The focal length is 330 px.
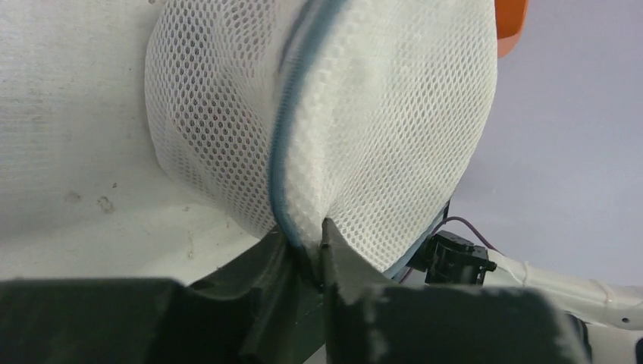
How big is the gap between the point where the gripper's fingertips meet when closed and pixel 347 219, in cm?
2.0

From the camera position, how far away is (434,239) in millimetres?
504

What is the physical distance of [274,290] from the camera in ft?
0.27

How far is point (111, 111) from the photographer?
0.18 metres

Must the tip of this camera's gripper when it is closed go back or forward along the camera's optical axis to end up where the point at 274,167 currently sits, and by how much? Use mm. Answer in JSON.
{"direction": "back", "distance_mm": 40}

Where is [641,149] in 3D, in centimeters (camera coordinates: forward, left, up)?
(56.7, -56.3, 6.5)

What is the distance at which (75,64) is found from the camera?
160mm

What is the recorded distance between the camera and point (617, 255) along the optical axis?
61.4 cm

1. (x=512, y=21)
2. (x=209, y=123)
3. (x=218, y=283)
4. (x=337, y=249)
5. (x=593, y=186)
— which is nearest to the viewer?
(x=218, y=283)

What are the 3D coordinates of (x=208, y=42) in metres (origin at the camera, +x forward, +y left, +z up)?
(0.146, 0.050, 0.064)

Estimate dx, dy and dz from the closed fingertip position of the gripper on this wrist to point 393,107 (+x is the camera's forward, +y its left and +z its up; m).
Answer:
(0.004, -0.040, 0.054)

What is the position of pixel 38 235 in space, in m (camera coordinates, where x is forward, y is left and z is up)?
(0.163, 0.142, -0.025)

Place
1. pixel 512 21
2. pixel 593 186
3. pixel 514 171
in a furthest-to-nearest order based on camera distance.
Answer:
pixel 514 171 > pixel 593 186 > pixel 512 21

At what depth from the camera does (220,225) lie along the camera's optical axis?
0.26m

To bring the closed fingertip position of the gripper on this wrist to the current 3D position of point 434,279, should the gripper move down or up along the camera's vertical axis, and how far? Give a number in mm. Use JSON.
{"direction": "down", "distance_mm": 120}

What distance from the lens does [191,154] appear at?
6.49 inches

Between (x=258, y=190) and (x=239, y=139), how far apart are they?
25 millimetres

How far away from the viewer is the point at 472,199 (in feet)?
2.49

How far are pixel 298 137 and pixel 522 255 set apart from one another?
30.46 inches

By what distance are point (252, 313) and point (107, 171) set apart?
0.550 feet

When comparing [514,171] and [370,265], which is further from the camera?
[514,171]

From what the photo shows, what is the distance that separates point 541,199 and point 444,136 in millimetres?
635

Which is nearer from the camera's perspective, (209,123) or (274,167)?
(274,167)

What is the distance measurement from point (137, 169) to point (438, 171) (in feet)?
0.58

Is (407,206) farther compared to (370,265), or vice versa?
(407,206)

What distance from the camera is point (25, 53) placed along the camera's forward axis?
0.474ft

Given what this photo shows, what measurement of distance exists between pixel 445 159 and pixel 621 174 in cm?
62.8
